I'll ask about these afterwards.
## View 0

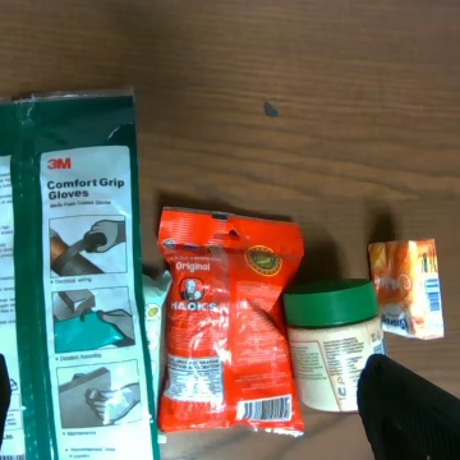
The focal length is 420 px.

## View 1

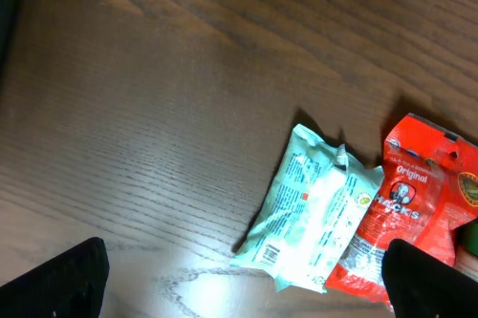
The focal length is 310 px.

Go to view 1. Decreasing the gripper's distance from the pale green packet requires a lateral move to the right.
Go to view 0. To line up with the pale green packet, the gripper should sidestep left.
